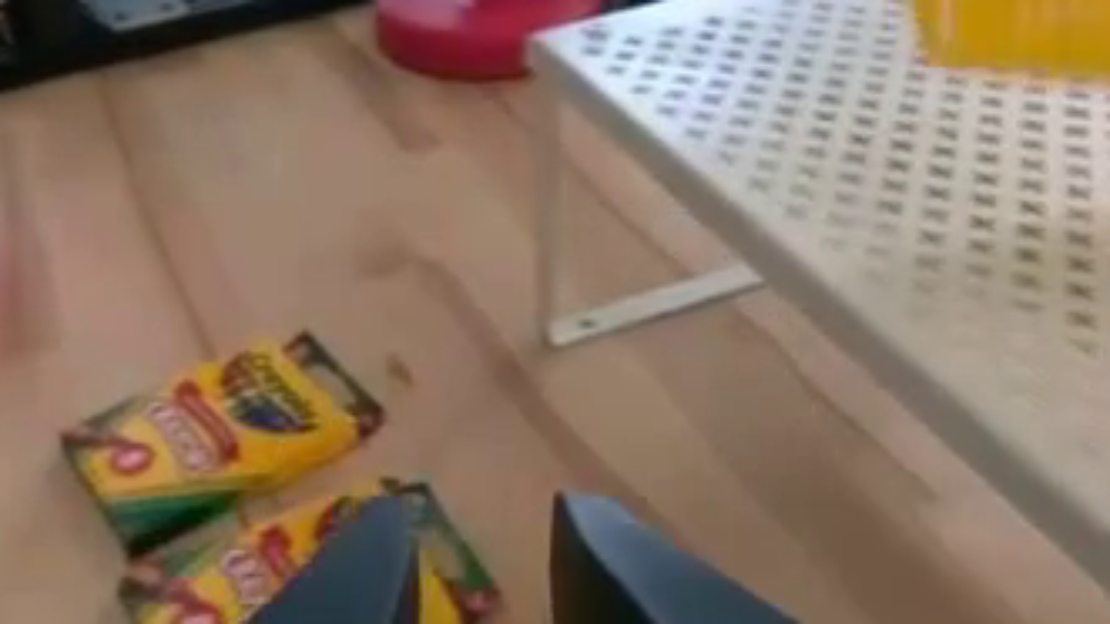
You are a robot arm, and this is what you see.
Operator: How far does the yellow-and-green crayon box at pixel (259, 414) extend at its longest? A rough figure will do. Tell me briefly.
Robot: 11 cm.
Operator: I'd like the distance from the camera to the yellow-and-green crayon box at pixel (259, 414). A rough figure will do. Tell me briefly.
Robot: Its depth is about 43 cm.
